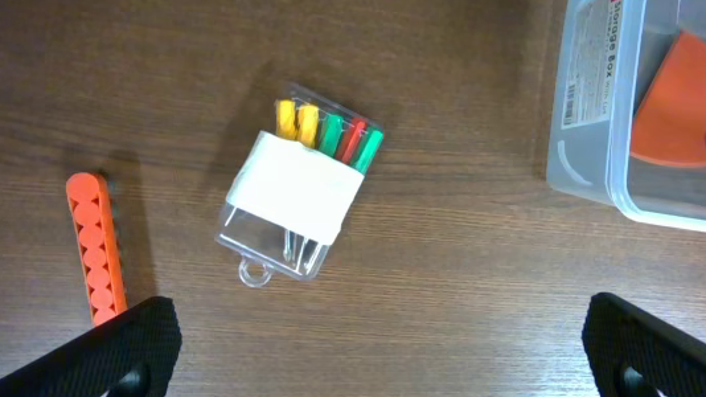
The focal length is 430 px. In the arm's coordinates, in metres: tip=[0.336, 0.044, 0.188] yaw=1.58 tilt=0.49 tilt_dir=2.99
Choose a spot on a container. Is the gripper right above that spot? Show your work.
Container: at (296, 183)
Where the gripper would land: (359, 222)
Offset right in the picture ≈ -0.039 m
Offset up in the picture ≈ 0.027 m
Picture right, in the arm's axes = (cos(yaw), sin(yaw)) = (cos(1.58), sin(1.58)) = (-0.009, 1.000)
Picture up, in the arm's axes = (-sin(yaw), cos(yaw)) = (-1.000, -0.009)
Move = offset right × picture right + offset up × picture up = -0.039 × (-0.009, 1.000) + 0.027 × (-1.000, -0.009) = (-0.027, -0.039) m
Goal = tip + move = (0.336, 0.044) + (-0.027, -0.039) = (0.309, 0.005) m
Length of the move = √((-0.027)² + (-0.039)²) = 0.047 m
Lined up (within 0.02 m)? 0.047 ≥ 0.02, so no
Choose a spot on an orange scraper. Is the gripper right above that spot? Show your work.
Orange scraper: at (698, 130)
Where the gripper would land: (359, 222)
Offset right in the picture ≈ 0.245 m
Offset up in the picture ≈ 0.068 m
Picture right, in the arm's axes = (cos(yaw), sin(yaw)) = (cos(1.58), sin(1.58)) = (-0.009, 1.000)
Picture up, in the arm's axes = (-sin(yaw), cos(yaw)) = (-1.000, -0.009)
Move = offset right × picture right + offset up × picture up = 0.245 × (-0.009, 1.000) + 0.068 × (-1.000, -0.009) = (-0.070, 0.244) m
Goal = tip + move = (0.336, 0.044) + (-0.070, 0.244) = (0.266, 0.288) m
Length of the move = √((-0.070)² + 0.244²) = 0.254 m
Lined up (within 0.02 m)? 0.254 ≥ 0.02, so no
